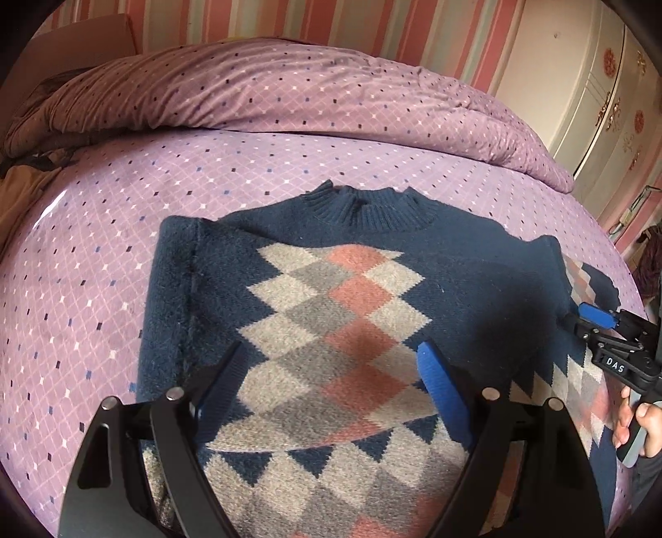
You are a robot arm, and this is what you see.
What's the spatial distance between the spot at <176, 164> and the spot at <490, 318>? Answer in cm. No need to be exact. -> 46 cm
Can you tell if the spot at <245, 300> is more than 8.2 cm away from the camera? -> yes
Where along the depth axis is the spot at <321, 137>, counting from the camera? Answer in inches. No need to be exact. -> 17 in
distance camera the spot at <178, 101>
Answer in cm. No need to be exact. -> 33 cm
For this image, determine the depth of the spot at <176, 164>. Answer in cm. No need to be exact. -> 32 cm
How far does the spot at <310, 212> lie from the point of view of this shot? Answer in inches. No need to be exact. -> 11 in
